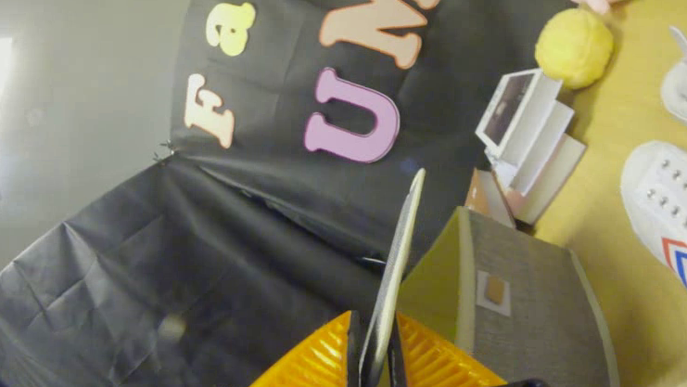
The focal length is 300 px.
Prompt: What's the distance from my viewpoint to the spot at (175, 112), in cm? Format: JSON
Response: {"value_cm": 127.6}

Prompt: How far is the spot at (354, 31) away from the spot at (347, 258), in cm? Format: JSON
Response: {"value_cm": 88.8}

Prompt: how far away is the spot at (347, 258) from the camera in this shot
Answer in cm. Format: JSON
Response: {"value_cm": 108.9}

Prompt: The spot at (354, 31) and the spot at (163, 366): which is further from the camera? Format: JSON
Response: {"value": "spot at (354, 31)"}

Prompt: For the spot at (283, 377) and the spot at (570, 367), whose distance to the camera is larger? Format: JSON
Response: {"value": "spot at (570, 367)"}

